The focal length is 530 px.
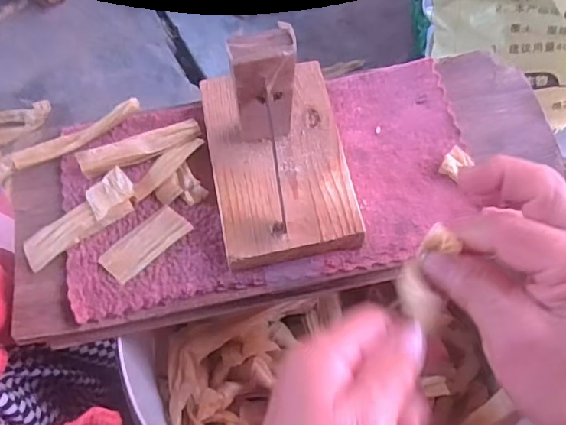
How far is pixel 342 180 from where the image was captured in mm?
352

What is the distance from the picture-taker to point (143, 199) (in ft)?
1.20

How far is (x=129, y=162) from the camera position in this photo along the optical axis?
0.38 metres

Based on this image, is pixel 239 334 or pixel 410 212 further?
pixel 239 334

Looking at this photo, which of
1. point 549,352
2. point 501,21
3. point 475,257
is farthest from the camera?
point 501,21

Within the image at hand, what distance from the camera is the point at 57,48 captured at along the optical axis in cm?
84.5

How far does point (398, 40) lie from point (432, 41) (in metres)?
0.14

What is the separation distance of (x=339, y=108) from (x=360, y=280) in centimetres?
13.0

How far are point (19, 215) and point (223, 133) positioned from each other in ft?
0.51

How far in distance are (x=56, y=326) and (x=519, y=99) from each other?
363mm

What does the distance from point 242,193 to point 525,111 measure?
0.725 ft

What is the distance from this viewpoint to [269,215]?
1.123 feet

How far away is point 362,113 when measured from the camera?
39.2cm

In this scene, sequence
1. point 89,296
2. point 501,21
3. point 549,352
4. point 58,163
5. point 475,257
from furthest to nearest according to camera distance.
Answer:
point 501,21
point 58,163
point 89,296
point 475,257
point 549,352

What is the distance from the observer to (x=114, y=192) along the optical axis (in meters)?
0.36

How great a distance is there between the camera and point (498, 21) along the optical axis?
0.63 meters

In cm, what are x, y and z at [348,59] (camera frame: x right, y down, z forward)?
(10.4, -24.4, 83.9)

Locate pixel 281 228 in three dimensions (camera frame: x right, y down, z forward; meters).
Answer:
(-0.001, 0.010, 0.338)

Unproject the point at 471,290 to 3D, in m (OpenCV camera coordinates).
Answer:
(0.086, 0.036, 0.240)

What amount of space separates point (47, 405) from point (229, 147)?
254mm

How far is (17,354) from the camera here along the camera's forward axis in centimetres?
40.9

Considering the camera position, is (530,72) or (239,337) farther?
(530,72)

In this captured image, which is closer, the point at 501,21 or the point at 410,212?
the point at 410,212
